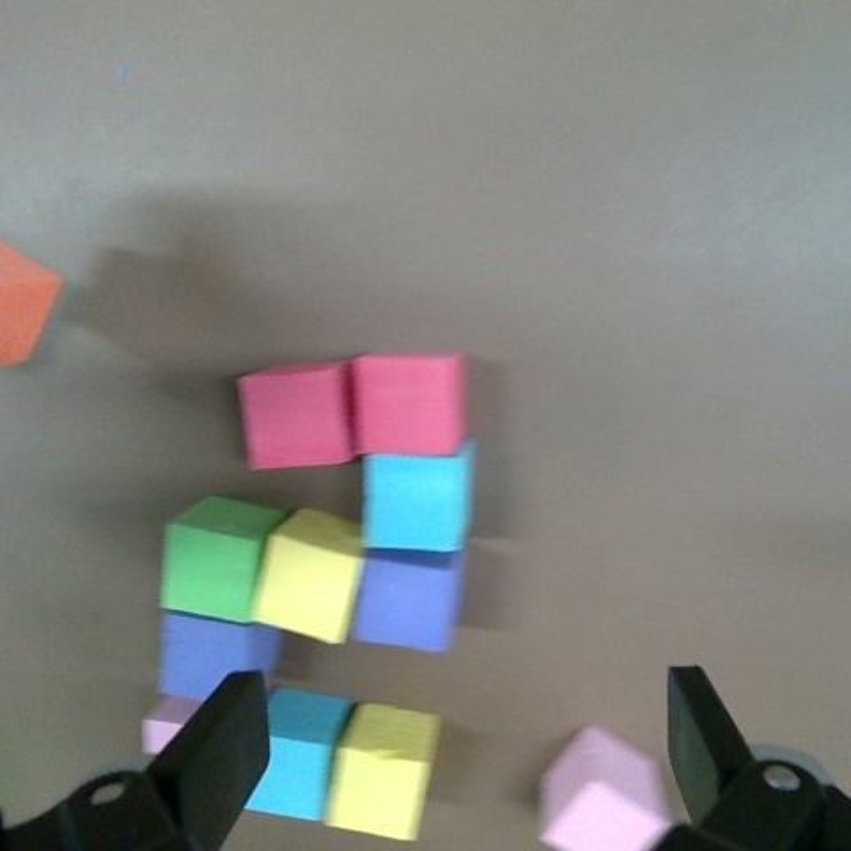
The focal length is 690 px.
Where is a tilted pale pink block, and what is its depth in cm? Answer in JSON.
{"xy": [600, 800], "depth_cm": 46.4}
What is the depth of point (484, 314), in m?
0.466
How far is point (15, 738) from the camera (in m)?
0.552
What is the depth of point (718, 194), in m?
0.443
